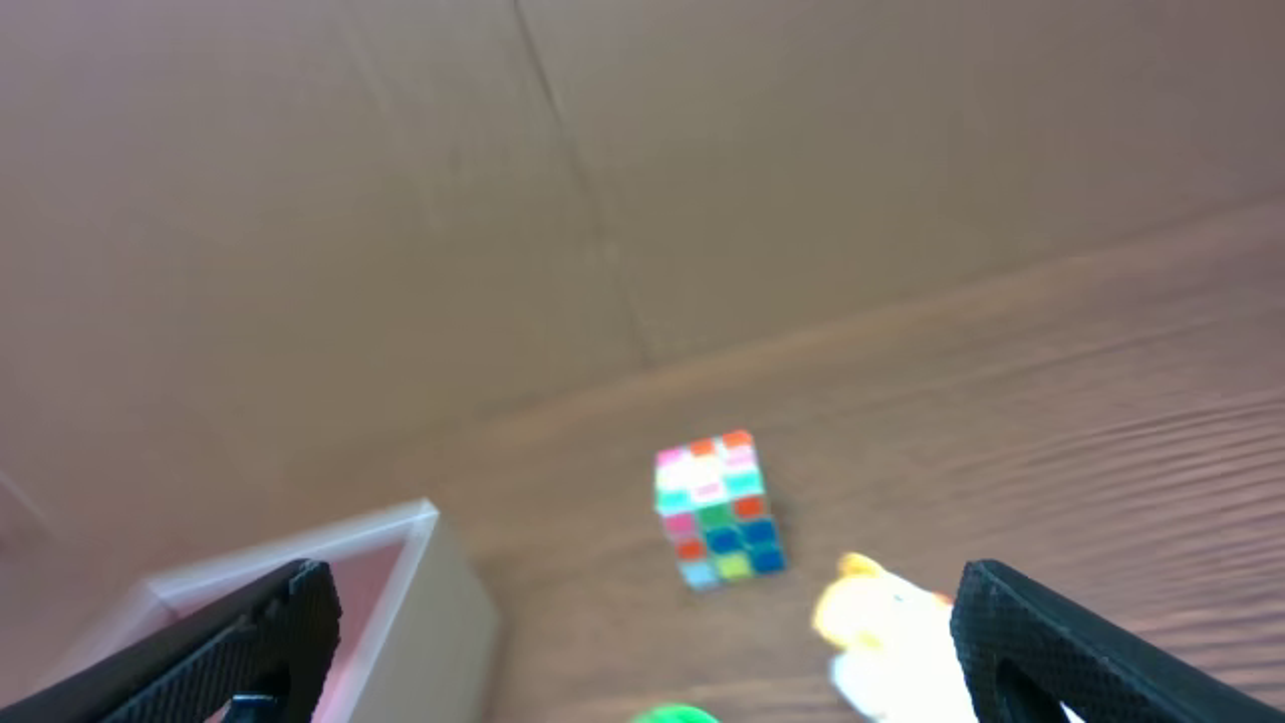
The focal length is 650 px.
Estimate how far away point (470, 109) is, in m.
0.555
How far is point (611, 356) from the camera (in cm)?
64.6
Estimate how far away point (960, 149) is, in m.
0.538
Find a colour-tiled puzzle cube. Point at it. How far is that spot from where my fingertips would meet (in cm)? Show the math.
Where the fingertips would meet: at (635, 598), depth ≈ 9.5 cm
Colour-tiled puzzle cube: at (711, 495), depth ≈ 34.0 cm
Forward = object depth − fingertip depth = 34.0 − 9.5 = 24.5 cm
Right of the fingertips ≈ 3.9 cm
Down from the fingertips ≈ 3.6 cm
Total distance = √(forward² + right² + down²) = √(24.5² + 3.9² + 3.6²) = 25.1 cm
